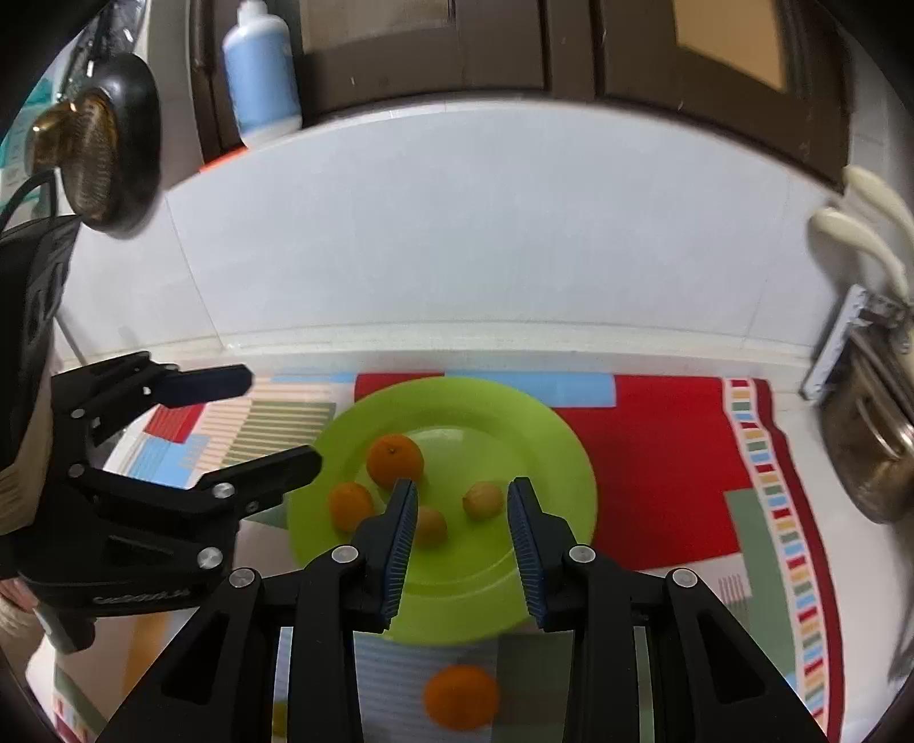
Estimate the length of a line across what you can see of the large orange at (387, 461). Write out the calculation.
True size ≈ 4.0 cm
Opposite edges: (366, 466), (422, 455)
Size in the image = √((422 − 366)² + (466 − 455)²) = 57 px
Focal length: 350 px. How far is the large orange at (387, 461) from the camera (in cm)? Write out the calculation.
Distance from the camera = focal length × true size / size in the image = 350 × 4.0 / 57 = 24.6 cm
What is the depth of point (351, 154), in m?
0.21
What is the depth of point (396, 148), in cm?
20.2
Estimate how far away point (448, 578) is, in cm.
19.8
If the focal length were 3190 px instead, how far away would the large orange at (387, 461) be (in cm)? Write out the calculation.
Distance from the camera = focal length × true size / size in the image = 3190 × 4.0 / 57 = 223.9 cm
